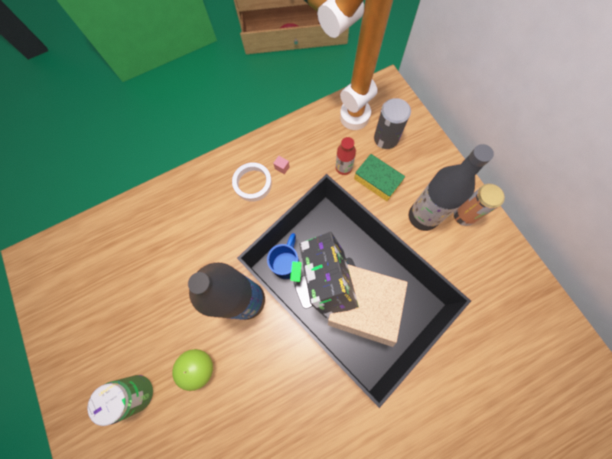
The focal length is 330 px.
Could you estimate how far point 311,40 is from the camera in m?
1.959

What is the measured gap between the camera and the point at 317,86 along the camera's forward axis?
6.367 ft

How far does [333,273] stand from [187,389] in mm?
381

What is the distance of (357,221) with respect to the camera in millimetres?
762

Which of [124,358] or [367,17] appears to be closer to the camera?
[367,17]

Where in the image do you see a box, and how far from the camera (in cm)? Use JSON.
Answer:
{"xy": [373, 307], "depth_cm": 61.1}

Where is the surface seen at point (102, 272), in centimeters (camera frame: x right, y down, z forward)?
(-48.6, 10.3, 78.4)

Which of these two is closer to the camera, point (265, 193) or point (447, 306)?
point (447, 306)

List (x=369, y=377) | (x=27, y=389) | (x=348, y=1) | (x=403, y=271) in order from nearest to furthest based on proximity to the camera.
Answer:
(x=348, y=1)
(x=369, y=377)
(x=403, y=271)
(x=27, y=389)

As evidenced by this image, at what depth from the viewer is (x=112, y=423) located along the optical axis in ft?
1.993

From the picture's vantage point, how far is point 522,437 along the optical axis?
65.3cm

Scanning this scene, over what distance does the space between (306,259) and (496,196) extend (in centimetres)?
40.5

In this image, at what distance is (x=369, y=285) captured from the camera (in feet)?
2.085

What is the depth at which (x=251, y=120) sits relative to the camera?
1891 millimetres

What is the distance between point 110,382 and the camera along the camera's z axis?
0.627 meters

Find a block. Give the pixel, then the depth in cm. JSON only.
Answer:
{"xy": [281, 164], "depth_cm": 81.0}

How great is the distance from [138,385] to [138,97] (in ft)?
6.038

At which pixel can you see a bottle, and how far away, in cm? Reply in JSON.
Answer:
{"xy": [345, 156], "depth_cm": 74.6}

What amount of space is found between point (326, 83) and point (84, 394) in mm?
1841

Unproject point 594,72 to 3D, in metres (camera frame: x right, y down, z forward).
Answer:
(0.450, -0.246, 0.512)
